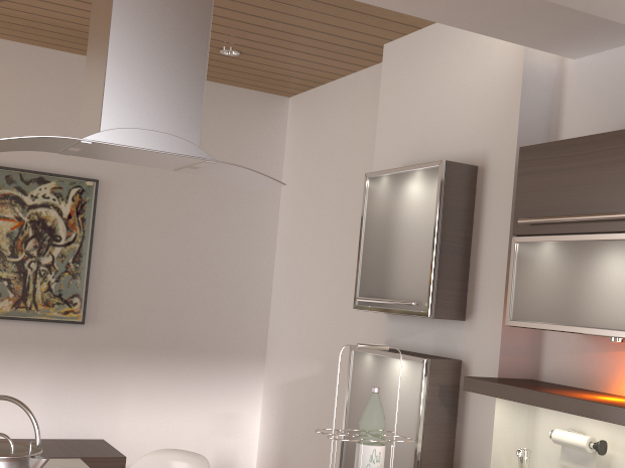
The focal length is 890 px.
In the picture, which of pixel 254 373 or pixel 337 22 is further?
pixel 254 373

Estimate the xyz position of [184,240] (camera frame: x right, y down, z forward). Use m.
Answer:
(-0.74, 0.04, 5.22)

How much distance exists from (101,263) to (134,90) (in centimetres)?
295

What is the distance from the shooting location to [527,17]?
2833 mm

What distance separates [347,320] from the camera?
179 inches

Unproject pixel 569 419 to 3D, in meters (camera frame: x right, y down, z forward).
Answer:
(0.89, 0.64, 3.04)

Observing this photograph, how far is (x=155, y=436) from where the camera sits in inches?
201

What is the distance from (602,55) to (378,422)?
1.50 metres

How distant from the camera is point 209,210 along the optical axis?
5288mm

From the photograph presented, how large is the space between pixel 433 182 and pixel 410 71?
30.2 inches

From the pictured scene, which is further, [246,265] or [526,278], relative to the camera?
[246,265]

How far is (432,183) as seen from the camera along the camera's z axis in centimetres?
341

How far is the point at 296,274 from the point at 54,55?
178 cm

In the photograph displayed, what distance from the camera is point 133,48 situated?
2.19 meters

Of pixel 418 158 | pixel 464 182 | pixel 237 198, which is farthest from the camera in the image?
pixel 237 198

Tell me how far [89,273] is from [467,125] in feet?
7.91

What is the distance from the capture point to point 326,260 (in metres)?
4.84

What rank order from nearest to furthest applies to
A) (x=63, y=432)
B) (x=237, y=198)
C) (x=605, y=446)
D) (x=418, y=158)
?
(x=605, y=446)
(x=418, y=158)
(x=63, y=432)
(x=237, y=198)

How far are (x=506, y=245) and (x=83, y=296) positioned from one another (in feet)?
8.61

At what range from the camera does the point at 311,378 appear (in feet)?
15.9

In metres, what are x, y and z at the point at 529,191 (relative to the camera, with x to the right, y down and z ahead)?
(0.71, -0.14, 2.88)

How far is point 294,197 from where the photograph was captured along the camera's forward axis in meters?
5.30
